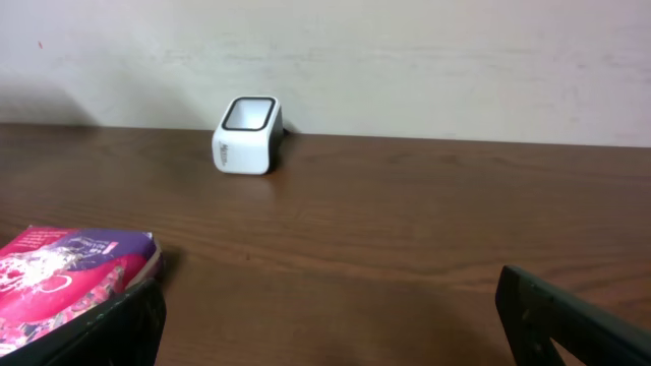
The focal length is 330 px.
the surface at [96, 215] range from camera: 42.4 centimeters
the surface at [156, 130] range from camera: 67.5 centimeters
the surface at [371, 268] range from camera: 32.8 centimeters
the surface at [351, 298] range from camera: 29.7 centimeters
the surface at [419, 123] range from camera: 58.2 centimeters
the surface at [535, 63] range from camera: 50.1 centimeters
